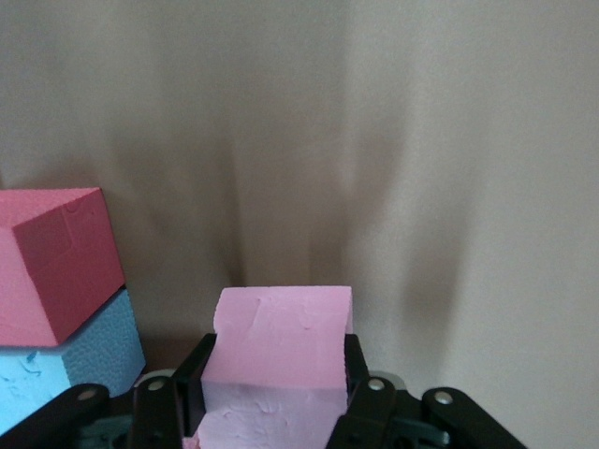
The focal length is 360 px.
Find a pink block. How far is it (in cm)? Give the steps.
Position in the image: (61, 270)
Edge pixels: (62, 190), (62, 341)
Size in pixels = 341 − 190 = 151 px
Real size ≈ 7.6 cm
Distance from the camera = focal length × real size ÷ size in pixels = 360 × 7.6 ÷ 151 = 18.1 cm
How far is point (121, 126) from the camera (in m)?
0.18
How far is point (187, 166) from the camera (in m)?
0.19
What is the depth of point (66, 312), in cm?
16.9
